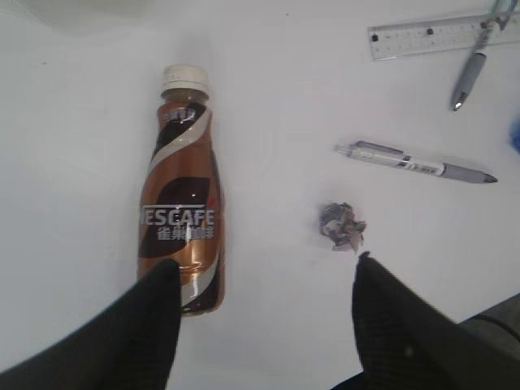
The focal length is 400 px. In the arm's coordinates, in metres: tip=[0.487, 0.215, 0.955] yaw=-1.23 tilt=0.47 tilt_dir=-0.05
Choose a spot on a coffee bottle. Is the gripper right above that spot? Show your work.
Coffee bottle: pixel (183, 228)
Spot straight below the gripper: (222, 242)
Gap right in the picture ≈ -0.025 m
Gap up in the picture ≈ 0.009 m
Picture right, in the arm's axes = (cos(yaw), sin(yaw)) = (cos(-1.23), sin(-1.23)) = (0.334, -0.942)
Picture up, in the arm's axes = (-sin(yaw), cos(yaw)) = (0.942, 0.334)
Move = gap right × picture right + gap up × picture up = -0.025 × (0.334, -0.942) + 0.009 × (0.942, 0.334) = (0.000, 0.027) m
New position = tip + move = (0.487, 0.215) + (0.000, 0.027) = (0.487, 0.242) m
Length of the move = √(0.000² + 0.027²) = 0.027 m
Lined up (within 0.02 m)? 0.027 ≥ 0.02, so no
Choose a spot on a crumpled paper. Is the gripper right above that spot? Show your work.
Crumpled paper: pixel (341, 227)
Spot straight below the gripper: (222, 242)
Gap right in the picture ≈ 0.093 m
Gap up in the picture ≈ 0.009 m
Picture right, in the arm's axes = (cos(yaw), sin(yaw)) = (cos(-1.23), sin(-1.23)) = (0.334, -0.942)
Picture up, in the arm's axes = (-sin(yaw), cos(yaw)) = (0.942, 0.334)
Move = gap right × picture right + gap up × picture up = 0.093 × (0.334, -0.942) + 0.009 × (0.942, 0.334) = (0.040, -0.085) m
New position = tip + move = (0.487, 0.215) + (0.040, -0.085) = (0.527, 0.130) m
Length of the move = √(0.040² + (-0.085)²) = 0.094 m
Lined up (within 0.02 m)? 0.094 ≥ 0.02, so no
